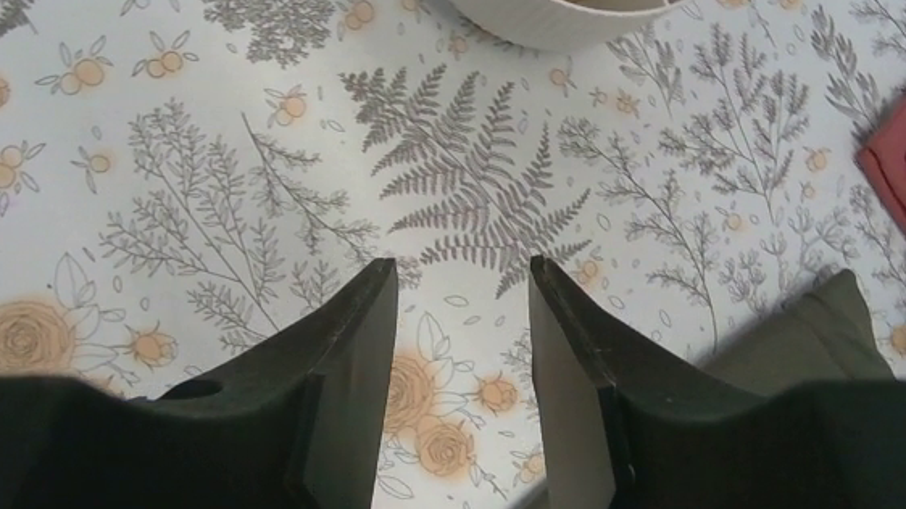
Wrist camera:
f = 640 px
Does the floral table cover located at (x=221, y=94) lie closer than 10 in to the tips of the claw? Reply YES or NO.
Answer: YES
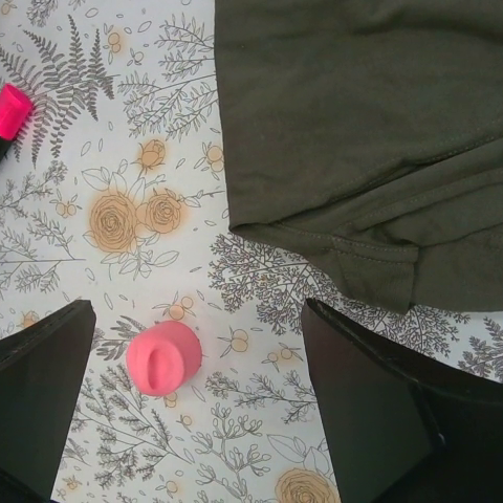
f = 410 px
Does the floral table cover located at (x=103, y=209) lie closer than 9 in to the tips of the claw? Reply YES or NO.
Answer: YES
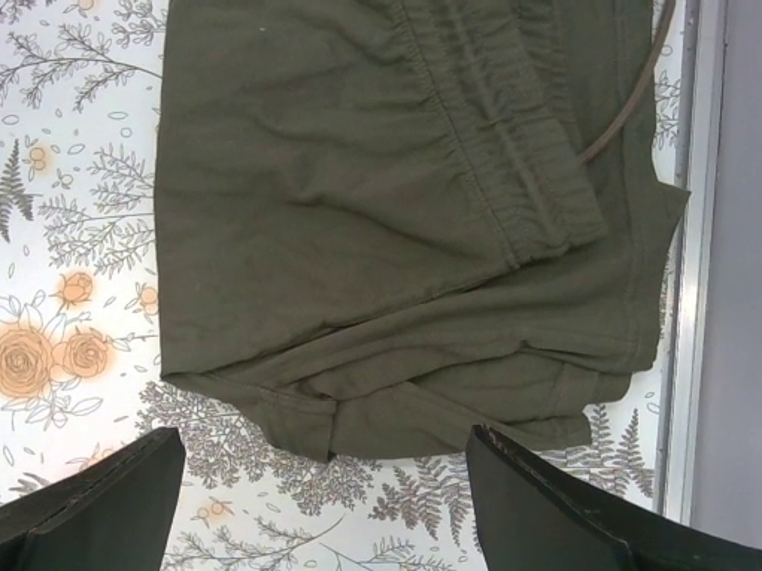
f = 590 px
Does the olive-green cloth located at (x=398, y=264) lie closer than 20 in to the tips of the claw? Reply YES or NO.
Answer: YES
